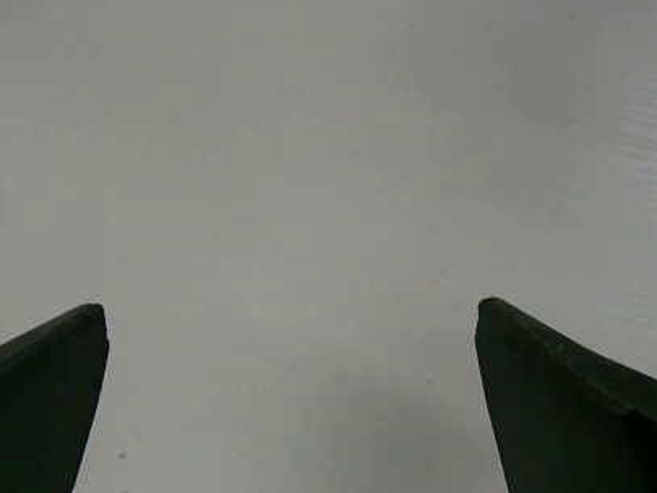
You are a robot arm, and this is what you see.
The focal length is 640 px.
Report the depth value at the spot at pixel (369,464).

That's 360 mm.

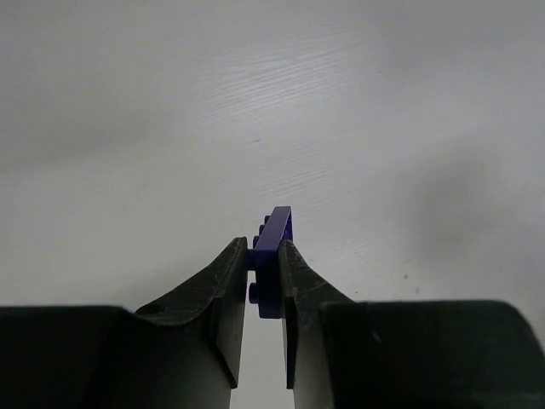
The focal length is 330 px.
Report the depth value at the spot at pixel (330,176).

That's 384 mm.

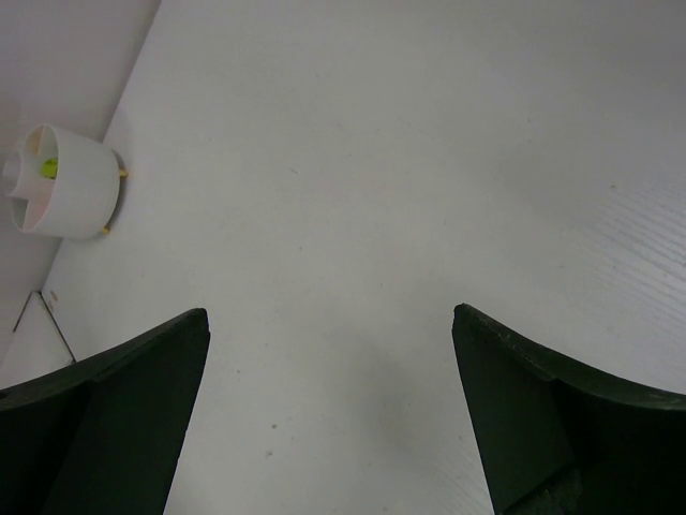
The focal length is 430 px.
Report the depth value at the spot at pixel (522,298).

That's 297 mm.

